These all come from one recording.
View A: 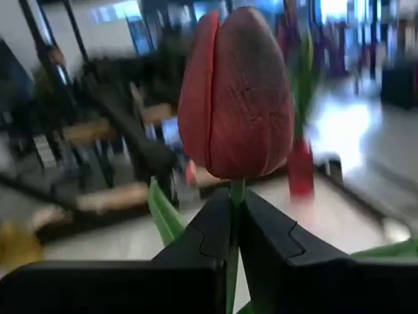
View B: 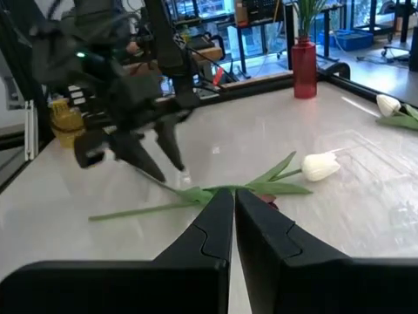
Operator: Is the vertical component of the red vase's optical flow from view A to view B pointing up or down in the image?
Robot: up
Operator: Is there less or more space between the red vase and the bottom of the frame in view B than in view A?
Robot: more
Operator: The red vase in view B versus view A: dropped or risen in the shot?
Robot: risen
